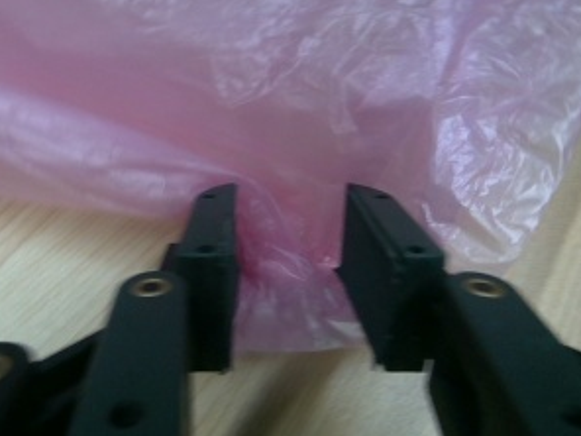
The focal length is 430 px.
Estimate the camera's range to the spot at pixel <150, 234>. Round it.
10 centimeters
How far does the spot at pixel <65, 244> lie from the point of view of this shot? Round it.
11 centimeters
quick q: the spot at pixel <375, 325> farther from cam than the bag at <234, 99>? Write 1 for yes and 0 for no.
0
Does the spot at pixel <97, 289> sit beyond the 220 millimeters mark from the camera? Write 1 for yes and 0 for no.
0
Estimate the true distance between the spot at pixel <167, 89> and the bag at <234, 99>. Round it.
2 centimeters
